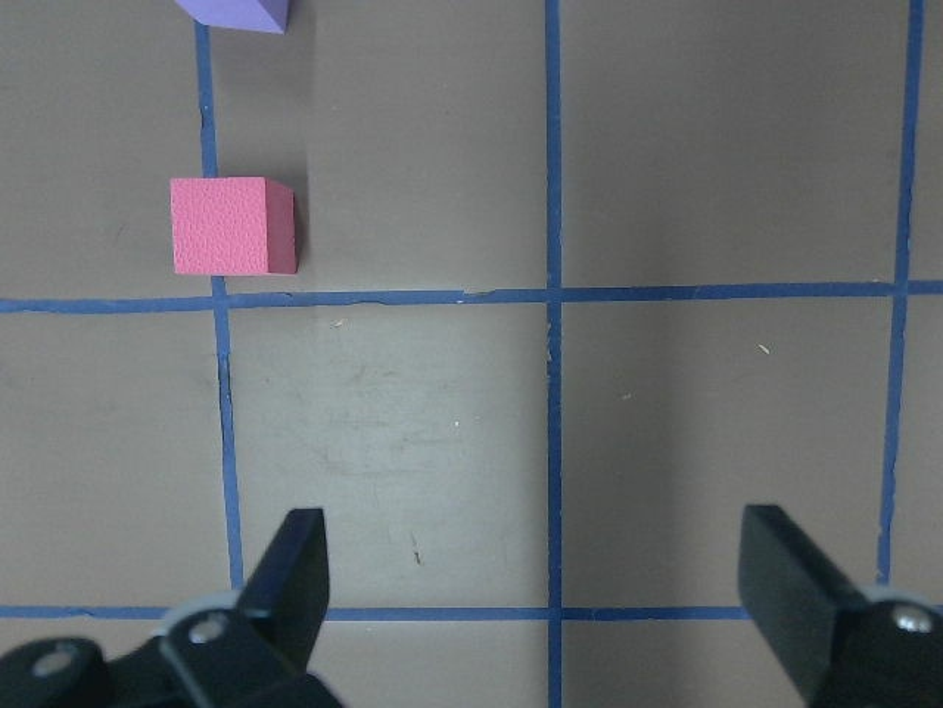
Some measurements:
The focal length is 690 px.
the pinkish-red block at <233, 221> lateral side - left
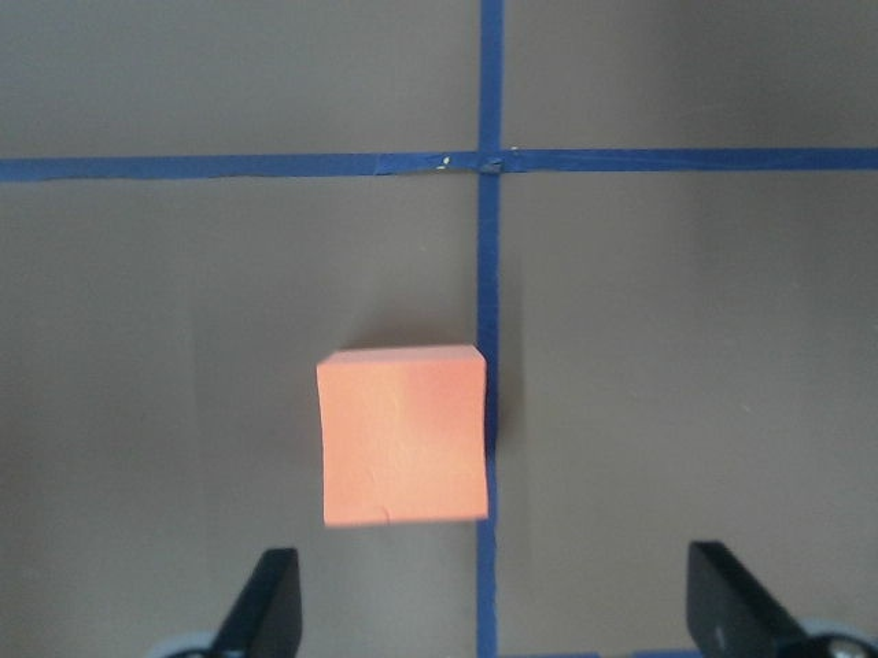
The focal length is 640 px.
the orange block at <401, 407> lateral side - left
